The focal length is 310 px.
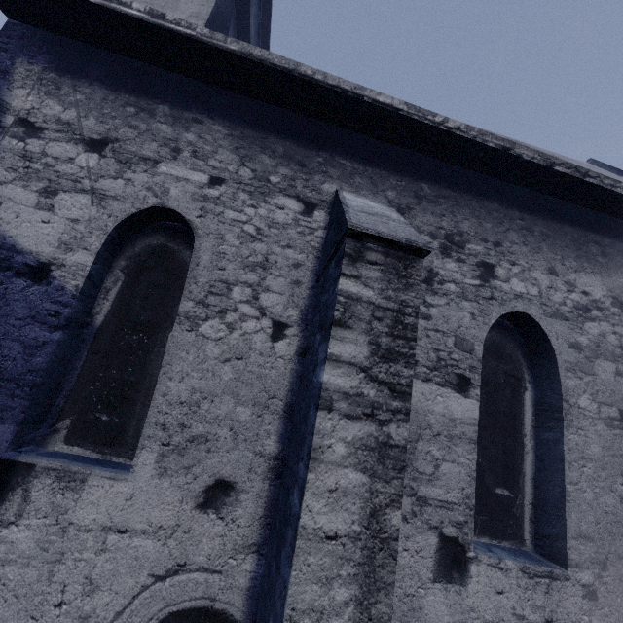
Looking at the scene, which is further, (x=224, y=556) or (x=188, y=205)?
(x=188, y=205)

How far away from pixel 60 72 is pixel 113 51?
64 cm

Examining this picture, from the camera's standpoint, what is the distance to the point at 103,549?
259cm

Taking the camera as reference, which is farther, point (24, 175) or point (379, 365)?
point (24, 175)

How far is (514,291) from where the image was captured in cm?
392

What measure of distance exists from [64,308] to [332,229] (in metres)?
2.69

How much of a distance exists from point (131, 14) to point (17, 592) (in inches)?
207

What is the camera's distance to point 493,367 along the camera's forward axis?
13.2 ft

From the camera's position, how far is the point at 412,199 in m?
3.99

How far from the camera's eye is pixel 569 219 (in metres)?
4.38

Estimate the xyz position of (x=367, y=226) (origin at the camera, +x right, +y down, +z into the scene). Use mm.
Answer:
(429, -652, 2385)

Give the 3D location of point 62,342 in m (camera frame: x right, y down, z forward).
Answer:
(-2.37, 0.29, 2.97)

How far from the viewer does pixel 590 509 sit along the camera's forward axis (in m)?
3.40

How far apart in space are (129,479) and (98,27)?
4.68 m

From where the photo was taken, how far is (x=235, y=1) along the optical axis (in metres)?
8.70

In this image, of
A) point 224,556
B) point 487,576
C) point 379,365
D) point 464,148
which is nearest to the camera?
point 379,365

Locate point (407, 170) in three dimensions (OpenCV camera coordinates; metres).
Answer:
(1.26, -1.85, 4.09)

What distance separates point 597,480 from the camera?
350 cm

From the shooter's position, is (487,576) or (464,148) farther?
(464,148)

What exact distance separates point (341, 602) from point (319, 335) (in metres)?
1.65

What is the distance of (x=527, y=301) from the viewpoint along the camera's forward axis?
3.92 m

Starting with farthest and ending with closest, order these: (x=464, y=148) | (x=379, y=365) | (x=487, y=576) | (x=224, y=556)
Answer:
(x=464, y=148) > (x=487, y=576) > (x=224, y=556) > (x=379, y=365)

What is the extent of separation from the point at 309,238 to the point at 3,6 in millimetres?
4216
